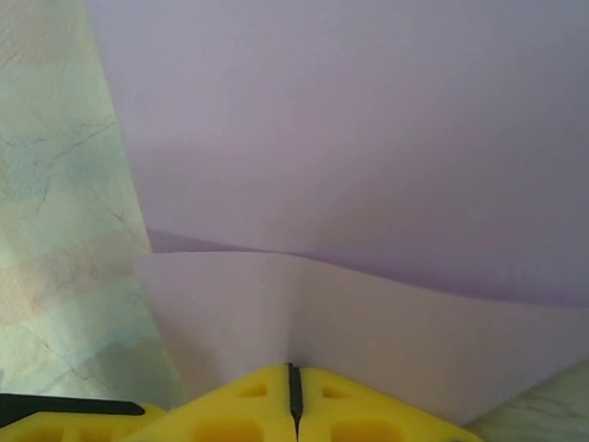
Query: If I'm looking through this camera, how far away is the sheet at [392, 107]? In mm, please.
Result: 65 millimetres.
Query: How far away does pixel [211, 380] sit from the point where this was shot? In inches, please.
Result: 4.6 inches.
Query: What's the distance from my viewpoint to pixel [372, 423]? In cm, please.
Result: 7.1 centimetres.
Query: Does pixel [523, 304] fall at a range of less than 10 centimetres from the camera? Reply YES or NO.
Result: YES.
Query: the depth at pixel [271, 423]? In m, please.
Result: 0.069 metres.
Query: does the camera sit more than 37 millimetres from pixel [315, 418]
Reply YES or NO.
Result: YES.
